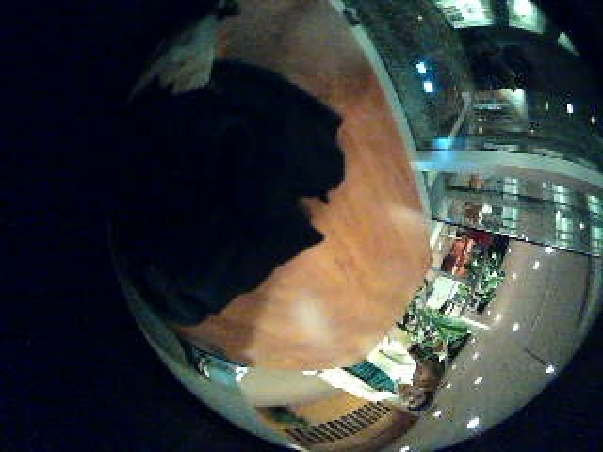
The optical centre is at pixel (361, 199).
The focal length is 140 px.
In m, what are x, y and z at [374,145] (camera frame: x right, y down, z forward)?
(0.023, -0.099, 0.252)

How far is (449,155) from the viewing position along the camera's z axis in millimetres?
654

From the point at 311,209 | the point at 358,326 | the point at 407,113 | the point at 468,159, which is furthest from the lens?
the point at 407,113

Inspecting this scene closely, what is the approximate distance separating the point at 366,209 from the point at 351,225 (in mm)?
42

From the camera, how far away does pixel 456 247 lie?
3.928 m

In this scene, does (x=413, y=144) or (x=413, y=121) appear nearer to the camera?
(x=413, y=121)

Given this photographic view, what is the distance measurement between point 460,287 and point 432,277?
885mm

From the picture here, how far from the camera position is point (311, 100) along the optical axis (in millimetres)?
155

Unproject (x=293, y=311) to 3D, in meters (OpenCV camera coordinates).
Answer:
(-0.116, 0.191, 0.184)

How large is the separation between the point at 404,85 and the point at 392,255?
77.5 cm

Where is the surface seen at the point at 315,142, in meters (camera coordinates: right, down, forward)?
(-0.057, -0.071, 0.165)

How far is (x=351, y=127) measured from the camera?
0.697 feet

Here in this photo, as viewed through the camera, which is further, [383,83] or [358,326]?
[383,83]

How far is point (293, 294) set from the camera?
18.3cm

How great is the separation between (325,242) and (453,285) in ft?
15.677

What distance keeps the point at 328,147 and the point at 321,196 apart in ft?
0.218

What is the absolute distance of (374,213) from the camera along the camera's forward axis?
278 millimetres

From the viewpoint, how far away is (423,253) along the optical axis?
0.507m

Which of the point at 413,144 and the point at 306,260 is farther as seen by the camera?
the point at 413,144

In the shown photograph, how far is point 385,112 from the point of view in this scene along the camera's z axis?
25.8 centimetres

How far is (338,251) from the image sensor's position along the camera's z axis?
0.763 ft

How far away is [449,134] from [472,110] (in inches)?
7.05

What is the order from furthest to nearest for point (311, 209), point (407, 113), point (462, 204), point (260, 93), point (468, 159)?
point (462, 204)
point (407, 113)
point (468, 159)
point (311, 209)
point (260, 93)
